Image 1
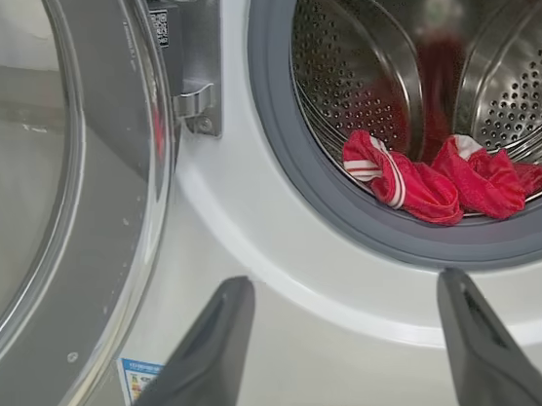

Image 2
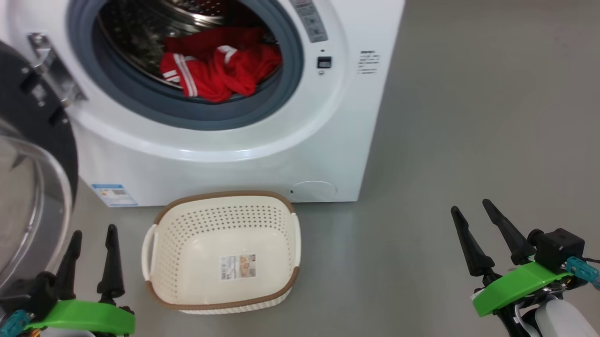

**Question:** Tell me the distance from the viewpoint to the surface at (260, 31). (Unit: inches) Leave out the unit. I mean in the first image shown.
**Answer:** 12.9

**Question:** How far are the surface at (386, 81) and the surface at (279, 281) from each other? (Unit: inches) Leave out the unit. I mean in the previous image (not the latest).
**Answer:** 14.3

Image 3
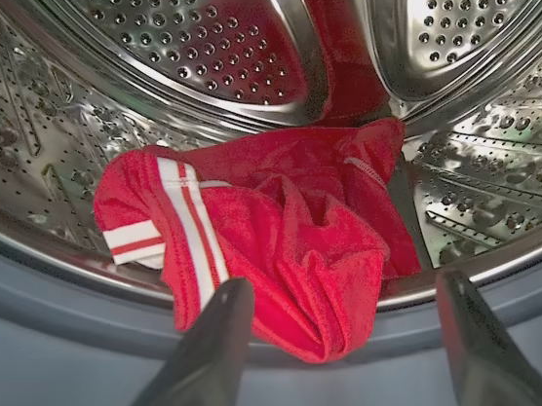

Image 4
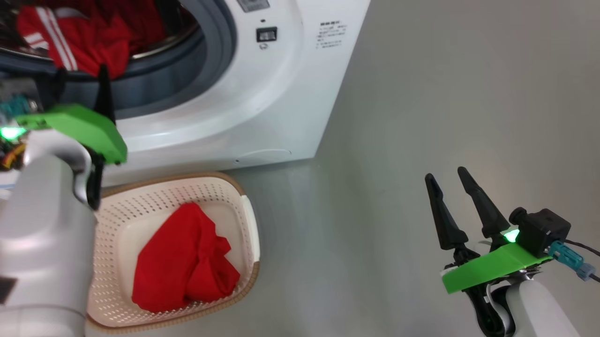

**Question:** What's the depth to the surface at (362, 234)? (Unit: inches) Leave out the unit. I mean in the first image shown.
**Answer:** 15.5

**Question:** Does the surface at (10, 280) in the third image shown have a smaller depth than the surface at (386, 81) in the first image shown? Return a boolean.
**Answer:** True

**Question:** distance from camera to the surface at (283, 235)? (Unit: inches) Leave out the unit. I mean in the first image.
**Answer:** 16.2

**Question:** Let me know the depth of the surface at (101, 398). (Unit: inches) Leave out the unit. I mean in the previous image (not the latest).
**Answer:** 7.1

